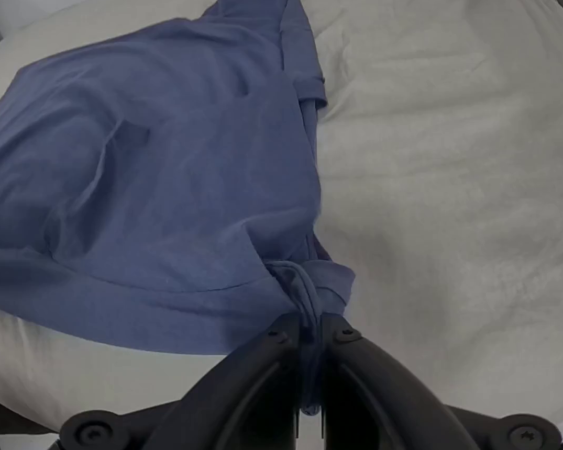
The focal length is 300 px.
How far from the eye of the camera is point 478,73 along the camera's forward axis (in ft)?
0.830

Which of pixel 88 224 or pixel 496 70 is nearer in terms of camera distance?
pixel 88 224

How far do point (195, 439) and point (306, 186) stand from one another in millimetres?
166

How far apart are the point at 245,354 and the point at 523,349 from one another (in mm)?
168

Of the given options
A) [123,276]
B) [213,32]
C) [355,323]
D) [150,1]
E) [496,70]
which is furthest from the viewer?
[150,1]

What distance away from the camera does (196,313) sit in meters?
0.173

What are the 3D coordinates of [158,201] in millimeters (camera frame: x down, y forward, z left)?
(-16, 211, 92)

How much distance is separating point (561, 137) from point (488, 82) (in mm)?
101

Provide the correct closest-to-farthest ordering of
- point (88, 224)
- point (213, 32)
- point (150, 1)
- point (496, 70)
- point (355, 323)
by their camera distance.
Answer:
point (355, 323) → point (88, 224) → point (496, 70) → point (213, 32) → point (150, 1)

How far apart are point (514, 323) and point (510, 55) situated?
0.343 meters

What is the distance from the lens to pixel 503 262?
16.0 centimetres

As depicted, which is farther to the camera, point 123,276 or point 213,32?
point 213,32

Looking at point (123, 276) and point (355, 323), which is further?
point (123, 276)

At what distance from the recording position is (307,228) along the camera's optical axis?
18.4 cm

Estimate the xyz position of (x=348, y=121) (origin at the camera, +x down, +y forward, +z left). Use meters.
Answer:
(-0.087, 0.235, -0.056)

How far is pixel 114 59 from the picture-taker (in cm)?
32.5

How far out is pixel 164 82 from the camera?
0.933 ft

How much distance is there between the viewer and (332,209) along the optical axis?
0.198 meters

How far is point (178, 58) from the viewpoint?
0.991ft

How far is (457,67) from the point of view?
0.261 meters

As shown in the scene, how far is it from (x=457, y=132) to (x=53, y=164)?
385mm

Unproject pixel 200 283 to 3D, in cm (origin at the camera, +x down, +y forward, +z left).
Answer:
(3.6, 17.7, 4.9)

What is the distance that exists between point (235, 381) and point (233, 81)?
0.270 meters
